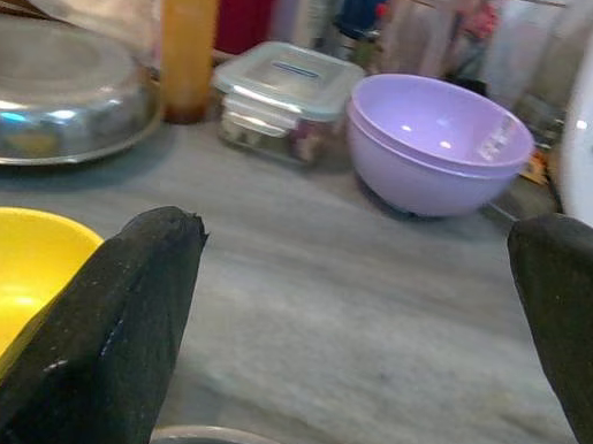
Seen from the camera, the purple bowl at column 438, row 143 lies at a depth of 40.5 cm.
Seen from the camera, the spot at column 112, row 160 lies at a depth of 36.1 cm.
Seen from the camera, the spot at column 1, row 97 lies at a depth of 29.9 cm.
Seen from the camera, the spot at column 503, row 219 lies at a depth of 40.7 cm.
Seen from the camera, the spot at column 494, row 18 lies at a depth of 48.9 cm.
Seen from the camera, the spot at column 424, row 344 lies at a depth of 27.9 cm.
